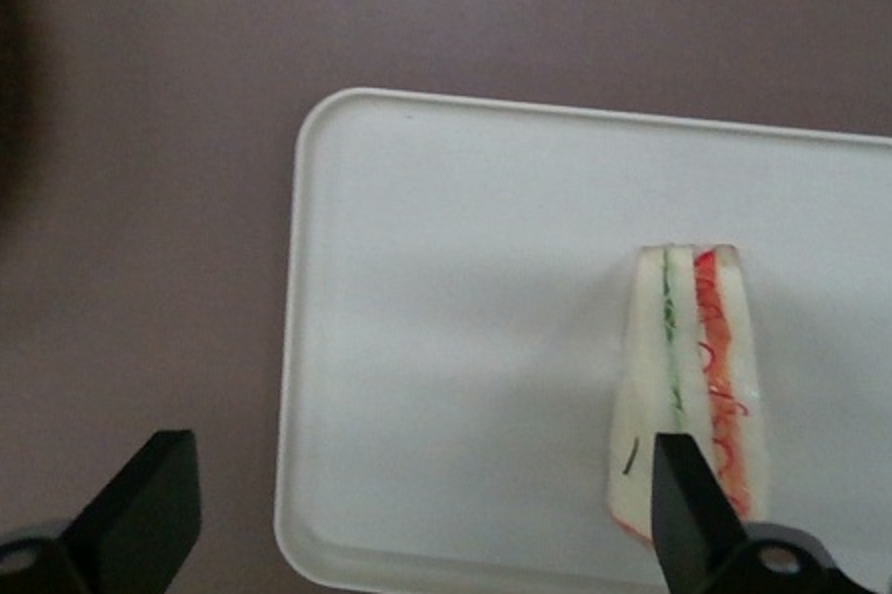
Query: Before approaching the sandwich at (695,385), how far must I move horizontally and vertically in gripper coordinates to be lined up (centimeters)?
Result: 10.4 centimeters to the right, 6.1 centimeters down
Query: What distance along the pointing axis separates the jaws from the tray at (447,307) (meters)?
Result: 0.232 meters
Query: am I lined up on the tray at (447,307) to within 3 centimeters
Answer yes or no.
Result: no
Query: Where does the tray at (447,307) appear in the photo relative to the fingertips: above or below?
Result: above
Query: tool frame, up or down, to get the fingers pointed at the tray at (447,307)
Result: down
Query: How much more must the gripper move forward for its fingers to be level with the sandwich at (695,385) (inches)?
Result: 6.7 inches
